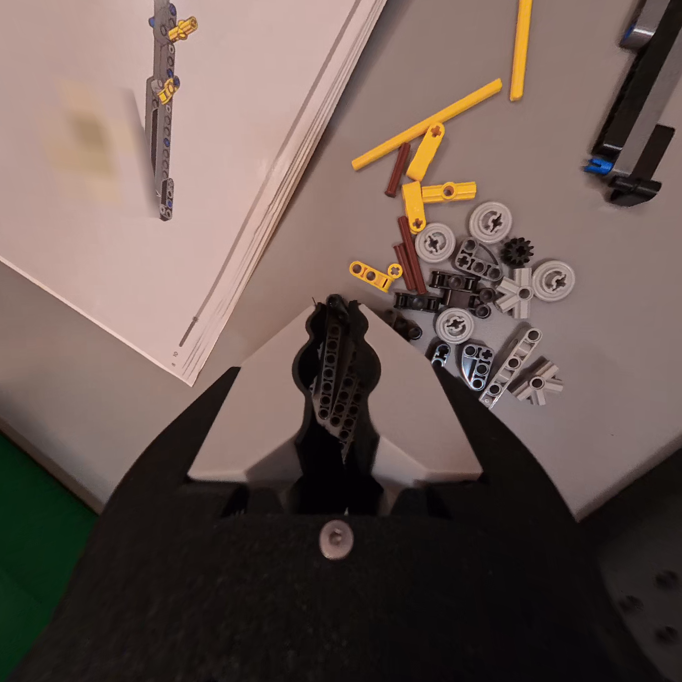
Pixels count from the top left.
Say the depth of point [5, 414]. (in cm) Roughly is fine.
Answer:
Somewhere near 21 cm.
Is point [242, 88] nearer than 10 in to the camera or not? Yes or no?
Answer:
yes
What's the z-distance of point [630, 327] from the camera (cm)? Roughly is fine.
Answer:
The camera is 14 cm from point [630, 327].
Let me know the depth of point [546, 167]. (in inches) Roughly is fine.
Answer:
It's roughly 5 in from the lens.
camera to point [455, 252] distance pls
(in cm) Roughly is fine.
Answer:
Somewhere near 14 cm.
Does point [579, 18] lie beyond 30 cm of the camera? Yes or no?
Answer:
no
